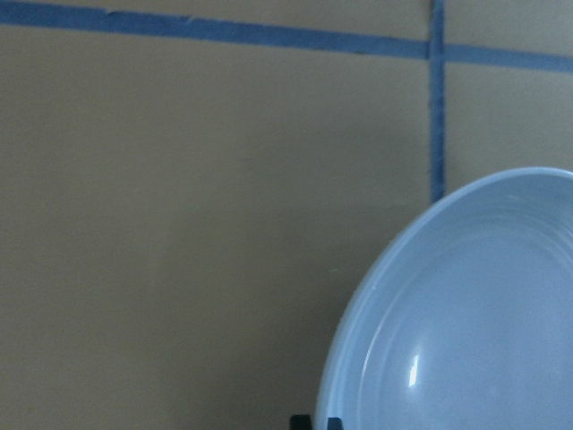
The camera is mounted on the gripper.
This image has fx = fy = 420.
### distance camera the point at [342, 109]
205 millimeters

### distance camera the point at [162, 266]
181 millimeters

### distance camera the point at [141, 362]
179 millimeters

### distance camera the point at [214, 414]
189 millimeters

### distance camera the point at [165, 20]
185 millimeters

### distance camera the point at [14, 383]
165 millimeters

